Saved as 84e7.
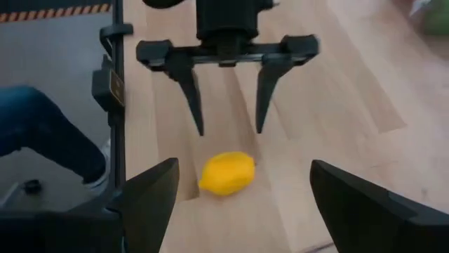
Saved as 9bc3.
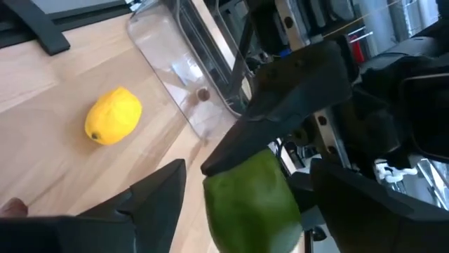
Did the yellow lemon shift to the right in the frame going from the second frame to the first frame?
yes
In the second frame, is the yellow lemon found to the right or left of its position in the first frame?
left
